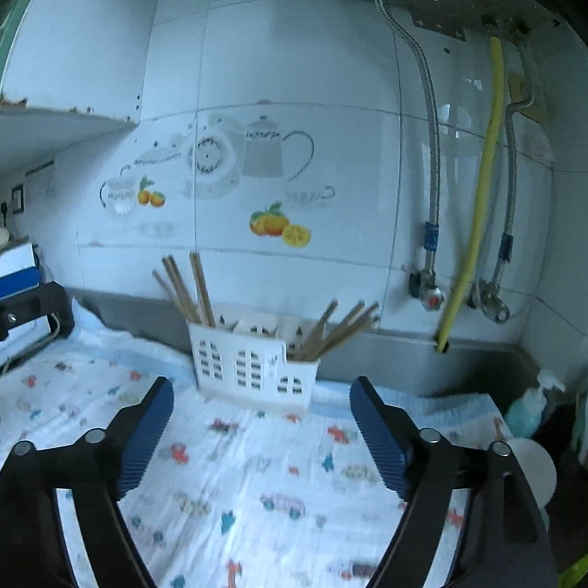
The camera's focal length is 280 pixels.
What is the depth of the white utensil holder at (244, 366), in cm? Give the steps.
Physical span ≈ 18.6 cm
Edge pixels: (192, 348), (317, 370)
Apparent span = √((317 − 192)² + (370 − 348)²) = 127 px
Distance = focal length × physical span / apparent span = 280 × 18.6 / 127 = 41.0 cm
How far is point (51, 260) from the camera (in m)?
0.59
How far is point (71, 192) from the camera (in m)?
0.50
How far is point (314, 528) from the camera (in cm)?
23.6
